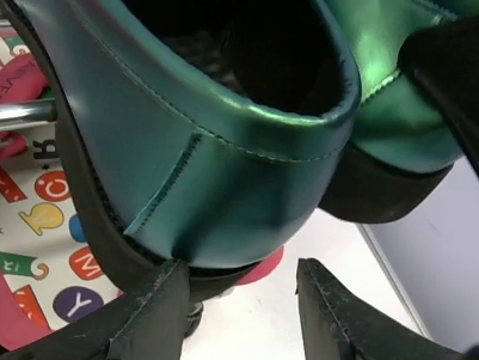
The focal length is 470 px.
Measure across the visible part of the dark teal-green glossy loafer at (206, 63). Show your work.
True span ≈ 10.1 cm
Endpoints: (57, 123), (331, 15)
Apparent span = √((331 − 57)² + (123 − 15)²) = 295 px
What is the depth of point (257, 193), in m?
0.128
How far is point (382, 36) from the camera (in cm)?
16.4
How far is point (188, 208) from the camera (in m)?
0.133
